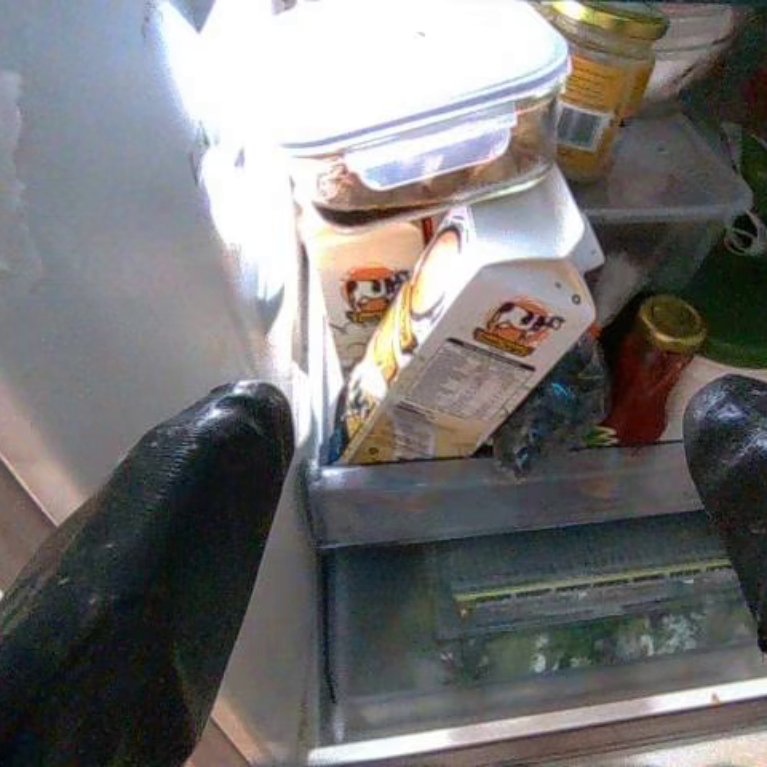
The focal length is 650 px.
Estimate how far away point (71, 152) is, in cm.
13.1
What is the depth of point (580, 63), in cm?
32.3
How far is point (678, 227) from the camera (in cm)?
35.6
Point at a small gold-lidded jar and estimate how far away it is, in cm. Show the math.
Position in the image: (649, 360)
Opposite edges: (616, 355), (677, 382)
Size in the image = √((677 − 616)² + (382 − 355)²) = 67 px
Physical size ≈ 3.9 cm
Distance = focal length × physical size / size in the image = 650 × 3.9 / 67 = 37.8 cm
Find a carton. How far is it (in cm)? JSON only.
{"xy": [467, 344], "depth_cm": 32.0}
